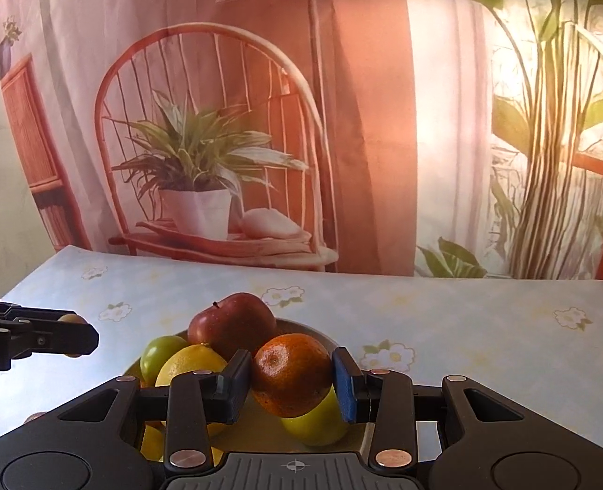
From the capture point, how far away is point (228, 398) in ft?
0.298

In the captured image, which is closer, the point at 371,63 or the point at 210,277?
the point at 371,63

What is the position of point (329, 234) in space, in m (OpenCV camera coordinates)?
(0.038, -0.015, 0.485)

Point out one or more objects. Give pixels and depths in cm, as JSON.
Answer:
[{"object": "round orange", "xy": [293, 375], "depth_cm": 11.6}]

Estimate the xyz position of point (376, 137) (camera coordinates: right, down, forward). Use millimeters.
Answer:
(90, -131, 402)

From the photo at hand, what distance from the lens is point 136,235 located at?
620 millimetres

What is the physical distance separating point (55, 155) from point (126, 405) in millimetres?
716

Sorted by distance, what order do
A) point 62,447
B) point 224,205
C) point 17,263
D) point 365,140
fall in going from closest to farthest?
1. point 62,447
2. point 365,140
3. point 224,205
4. point 17,263

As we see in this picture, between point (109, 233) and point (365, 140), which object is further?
point (109, 233)

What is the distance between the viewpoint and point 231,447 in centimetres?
20.4

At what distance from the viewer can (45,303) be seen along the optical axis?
40.1 centimetres

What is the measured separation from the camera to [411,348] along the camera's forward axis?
0.272 metres

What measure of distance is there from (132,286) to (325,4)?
0.417 meters

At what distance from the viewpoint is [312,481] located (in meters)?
0.049

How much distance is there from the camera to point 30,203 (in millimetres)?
799

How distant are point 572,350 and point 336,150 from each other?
1.127ft

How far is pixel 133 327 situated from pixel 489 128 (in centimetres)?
45.9

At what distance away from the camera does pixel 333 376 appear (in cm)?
12.0
